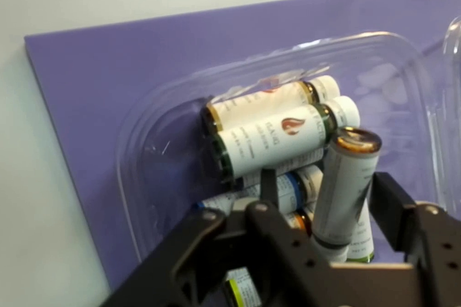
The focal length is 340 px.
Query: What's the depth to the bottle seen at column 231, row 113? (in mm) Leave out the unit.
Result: 171
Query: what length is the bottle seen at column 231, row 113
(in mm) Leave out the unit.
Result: 78
